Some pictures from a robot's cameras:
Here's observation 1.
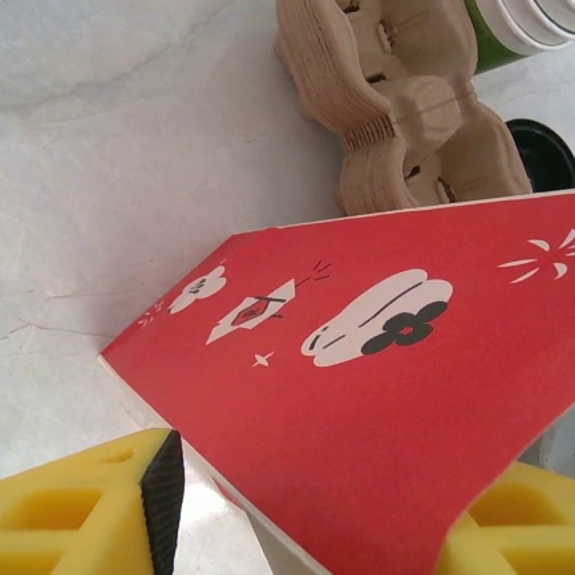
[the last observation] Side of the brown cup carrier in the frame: right.
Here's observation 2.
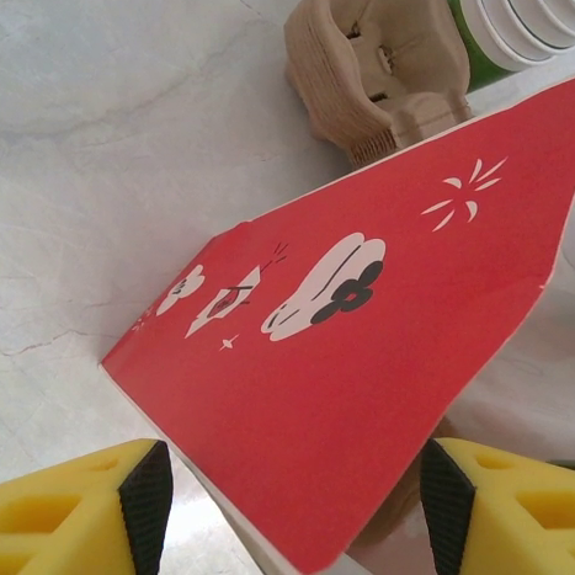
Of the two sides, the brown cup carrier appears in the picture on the right.
